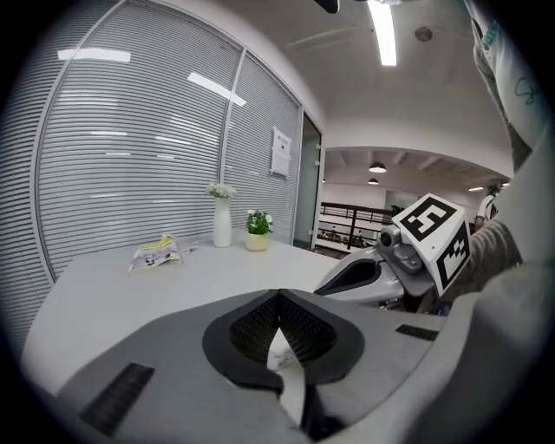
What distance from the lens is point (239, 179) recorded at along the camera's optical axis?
1015 millimetres

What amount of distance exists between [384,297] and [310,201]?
8.387 ft

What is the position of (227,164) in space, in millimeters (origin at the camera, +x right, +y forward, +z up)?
(-379, 896, 437)

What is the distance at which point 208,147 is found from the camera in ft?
2.456

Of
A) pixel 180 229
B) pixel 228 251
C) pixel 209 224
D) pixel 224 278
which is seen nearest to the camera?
pixel 224 278

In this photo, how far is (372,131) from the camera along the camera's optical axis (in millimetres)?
1840

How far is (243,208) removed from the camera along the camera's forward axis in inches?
43.26

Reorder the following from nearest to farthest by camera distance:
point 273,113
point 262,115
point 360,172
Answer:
point 262,115, point 273,113, point 360,172

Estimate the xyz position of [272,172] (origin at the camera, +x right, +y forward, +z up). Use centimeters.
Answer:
(-5.6, 131.2, 52.8)

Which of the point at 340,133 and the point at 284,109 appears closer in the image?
the point at 284,109

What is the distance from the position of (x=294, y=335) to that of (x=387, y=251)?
0.143m

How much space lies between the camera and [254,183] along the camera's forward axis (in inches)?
45.63

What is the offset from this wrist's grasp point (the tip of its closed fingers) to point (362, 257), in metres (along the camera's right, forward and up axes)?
(0.111, 0.051, 0.005)

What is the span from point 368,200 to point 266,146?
4.240 meters

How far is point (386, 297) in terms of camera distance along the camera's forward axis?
0.092 metres

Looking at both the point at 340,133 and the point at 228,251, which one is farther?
the point at 340,133

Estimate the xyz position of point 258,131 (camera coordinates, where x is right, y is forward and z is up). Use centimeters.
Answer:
(-18.0, 106.7, 85.3)

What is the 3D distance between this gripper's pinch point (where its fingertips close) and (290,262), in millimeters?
412

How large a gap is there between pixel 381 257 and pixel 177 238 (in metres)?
0.899

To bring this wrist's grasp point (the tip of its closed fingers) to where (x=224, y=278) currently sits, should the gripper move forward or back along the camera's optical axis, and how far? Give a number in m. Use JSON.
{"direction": "forward", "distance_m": 0.256}

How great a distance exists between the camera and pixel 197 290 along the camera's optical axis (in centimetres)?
29.8

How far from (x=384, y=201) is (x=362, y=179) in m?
1.049

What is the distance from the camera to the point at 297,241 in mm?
2727

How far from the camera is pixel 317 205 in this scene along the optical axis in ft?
8.295

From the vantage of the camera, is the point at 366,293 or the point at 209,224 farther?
the point at 209,224

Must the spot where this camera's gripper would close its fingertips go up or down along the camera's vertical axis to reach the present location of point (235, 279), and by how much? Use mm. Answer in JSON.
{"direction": "down", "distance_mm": 122}

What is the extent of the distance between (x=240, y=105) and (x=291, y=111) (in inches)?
35.52
